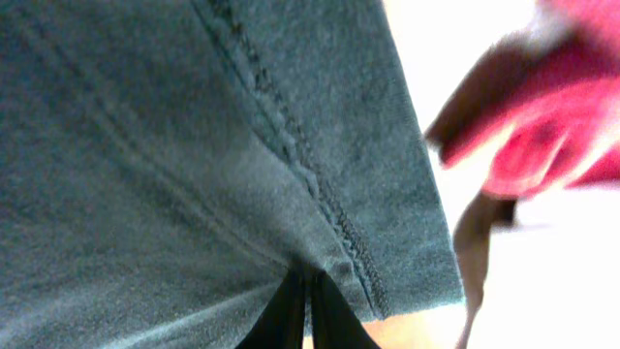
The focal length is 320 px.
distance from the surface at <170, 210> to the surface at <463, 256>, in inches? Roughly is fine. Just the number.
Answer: 4
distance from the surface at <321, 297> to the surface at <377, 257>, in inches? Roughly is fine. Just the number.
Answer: 1
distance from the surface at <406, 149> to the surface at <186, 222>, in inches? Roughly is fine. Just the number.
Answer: 2
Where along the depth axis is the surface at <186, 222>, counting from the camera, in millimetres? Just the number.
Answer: 81
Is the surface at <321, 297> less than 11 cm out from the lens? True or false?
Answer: true
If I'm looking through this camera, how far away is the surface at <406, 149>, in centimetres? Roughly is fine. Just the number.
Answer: 7
